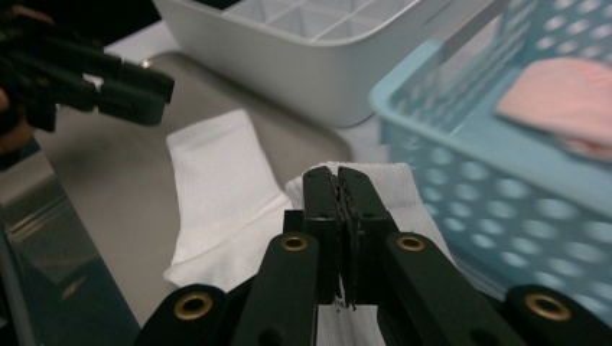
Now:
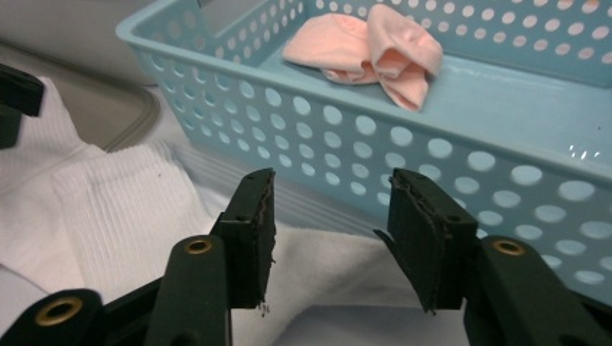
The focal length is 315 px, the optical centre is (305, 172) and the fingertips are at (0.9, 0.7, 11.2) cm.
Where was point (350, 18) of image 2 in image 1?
[593, 66]
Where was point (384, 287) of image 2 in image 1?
out of view
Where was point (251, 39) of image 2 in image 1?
[468, 90]
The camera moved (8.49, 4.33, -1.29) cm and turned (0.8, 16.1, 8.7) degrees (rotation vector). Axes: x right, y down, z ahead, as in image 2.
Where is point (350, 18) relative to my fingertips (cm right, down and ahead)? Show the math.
Match in image 1: (593, 66)
Lens distortion: small
Corrected for the turn = (593, 66) rotated by (-0.8, -16.1, -8.7) degrees = (446, 60)
Shift in x = 446 - 350 = 96 px
Pixels from centre = 446 - 305 = 141 px
Depth = (focal length * move right - pixels from centre * move ahead) / shift = (315 * 8.49 - 141 * (-1.29)) / 96 = (2674.35 - (-181.89)) / 96 = 2856.24 / 96 = 29.8 cm
Right of the camera: about 4.3 cm
Down from the camera: about -14.8 cm
From the fingertips = (right, down, depth) - fingertips = (4.3, -14.8, 29.8) - (0.9, 0.7, 11.2) = (3.4, -15.5, 18.6) cm
Is that point where the fingertips would close? no
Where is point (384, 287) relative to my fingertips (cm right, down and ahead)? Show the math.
Match in image 1: out of view, so can't triangulate
Depth by eye: about 14.7 cm
Right of the camera = (x - centre x) * depth / focal length = (384 - 305) * 14.7 / 315 = 3.7 cm
Down from the camera = (y - centre y) * depth / focal length = (287 - 172) * 14.7 / 315 = 5.4 cm
From the fingertips = (right, down, depth) - fingertips = (3.7, 5.4, 14.7) - (0.9, 0.7, 11.2) = (2.8, 4.7, 3.5) cm
Is that point where the fingertips would close? no
